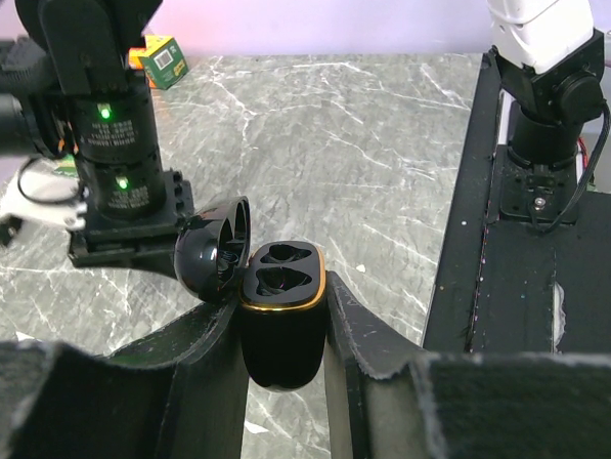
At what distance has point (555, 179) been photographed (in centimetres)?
41.1

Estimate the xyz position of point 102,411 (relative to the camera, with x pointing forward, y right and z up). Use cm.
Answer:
(4.5, -2.3, -2.0)

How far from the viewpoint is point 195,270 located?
96 millimetres

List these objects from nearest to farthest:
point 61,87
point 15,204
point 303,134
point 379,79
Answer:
point 61,87 < point 15,204 < point 303,134 < point 379,79

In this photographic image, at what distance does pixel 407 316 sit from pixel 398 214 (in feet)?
0.406

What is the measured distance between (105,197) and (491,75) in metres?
0.544

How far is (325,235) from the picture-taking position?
1.470 ft

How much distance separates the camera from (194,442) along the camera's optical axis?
0.230 feet

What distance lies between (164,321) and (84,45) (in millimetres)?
282

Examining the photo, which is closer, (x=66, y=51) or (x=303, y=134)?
(x=66, y=51)

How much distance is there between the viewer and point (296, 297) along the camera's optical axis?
0.106m

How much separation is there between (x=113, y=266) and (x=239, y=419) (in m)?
0.269

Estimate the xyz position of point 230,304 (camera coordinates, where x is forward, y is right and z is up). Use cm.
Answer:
(10.6, -2.0, -2.0)

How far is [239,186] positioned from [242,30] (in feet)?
1.388

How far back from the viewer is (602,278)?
34.6 centimetres

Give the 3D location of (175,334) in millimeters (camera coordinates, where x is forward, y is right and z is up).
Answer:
(86, -28, -23)

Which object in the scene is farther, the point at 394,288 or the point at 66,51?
the point at 394,288

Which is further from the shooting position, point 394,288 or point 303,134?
point 303,134

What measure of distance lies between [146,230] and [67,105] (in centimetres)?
10.6

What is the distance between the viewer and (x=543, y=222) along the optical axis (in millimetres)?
390

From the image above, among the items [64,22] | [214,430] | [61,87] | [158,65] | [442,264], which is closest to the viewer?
[214,430]

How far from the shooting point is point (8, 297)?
1.609ft

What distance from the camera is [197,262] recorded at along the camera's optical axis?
9.6cm
